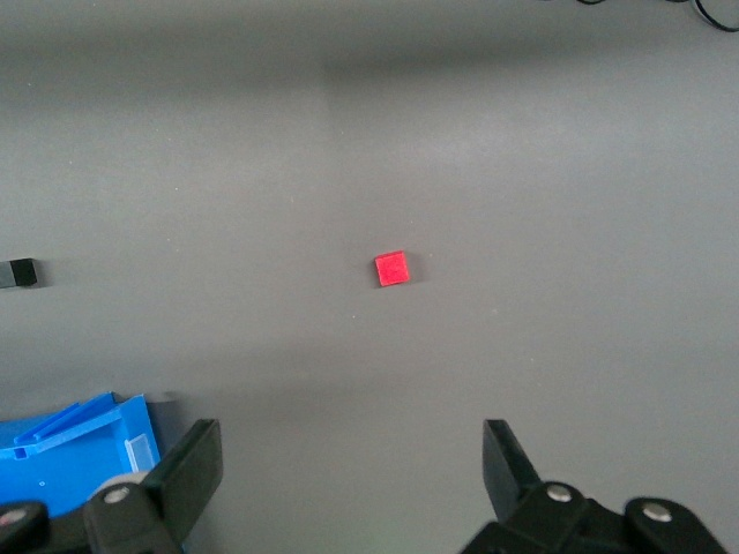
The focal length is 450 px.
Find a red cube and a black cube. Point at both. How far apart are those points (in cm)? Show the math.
Red cube: pixel (393, 269), depth ≈ 58.2 cm
Black cube: pixel (19, 272), depth ≈ 59.1 cm
Difference in the image plane ≈ 49.9 cm
Depth difference = 59.1 − 58.2 = 0.9 cm
Straight-line distance = √(difference in the image plane² + depth difference²) = √(49.9² + 0.9²) = 49.9 cm
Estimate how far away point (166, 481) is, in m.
0.115
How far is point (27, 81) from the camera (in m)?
0.581
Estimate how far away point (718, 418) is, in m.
0.609
